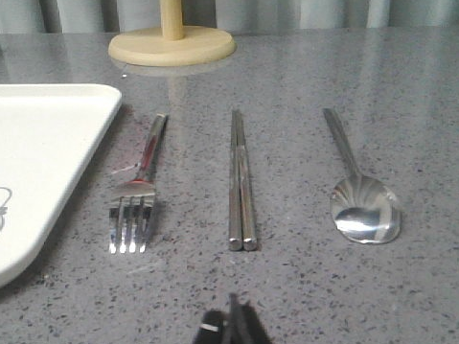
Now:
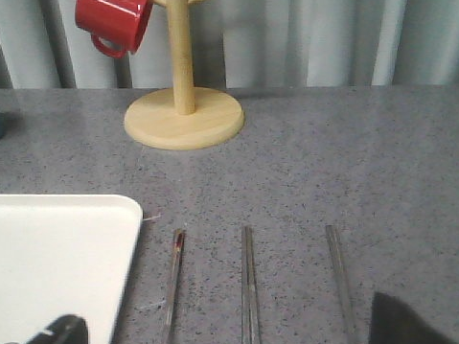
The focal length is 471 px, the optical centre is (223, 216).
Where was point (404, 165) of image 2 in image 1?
[405, 72]
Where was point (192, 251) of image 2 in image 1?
[175, 128]
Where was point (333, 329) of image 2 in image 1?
[334, 177]
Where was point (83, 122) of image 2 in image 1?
[66, 51]
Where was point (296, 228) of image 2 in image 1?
[291, 112]
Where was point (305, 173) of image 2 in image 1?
[299, 79]
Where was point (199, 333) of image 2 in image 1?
[181, 182]
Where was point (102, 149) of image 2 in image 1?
[83, 67]
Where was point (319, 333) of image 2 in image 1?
[318, 180]
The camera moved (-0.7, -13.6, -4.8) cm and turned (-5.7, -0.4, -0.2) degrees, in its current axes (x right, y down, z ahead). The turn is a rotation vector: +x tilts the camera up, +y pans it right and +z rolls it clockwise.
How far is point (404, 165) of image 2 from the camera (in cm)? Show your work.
Match in image 1: (405, 72)
Lens distortion: small
With the camera's turn undone = (405, 72) rotated by (5.7, 0.4, 0.2) degrees = (416, 19)
Shift in y = 19 - 165 = -146 px
Pixels from centre = 19 - 216 = -197 px
Depth = (focal length * move down - pixels from centre * move ahead) / shift = (471 * (-13.6) - (-197) * (-4.8)) / (-146) = (-6405.6 - 945.6) / (-146) = -7351.2 / (-146) = 50.4 cm
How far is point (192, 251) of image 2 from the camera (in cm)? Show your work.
Match in image 1: (175, 128)
Lens distortion: small
With the camera's turn undone = (175, 128) rotated by (5.7, 0.4, 0.2) degrees = (178, 78)
Shift in y = 78 - 251 = -173 px
Pixels from centre = 78 - 216 = -138 px
Depth = (focal length * move down - pixels from centre * move ahead) / shift = (471 * (-13.6) - (-138) * (-4.8)) / (-173) = (-6405.6 - 662.4) / (-173) = -7068 / (-173) = 40.9 cm
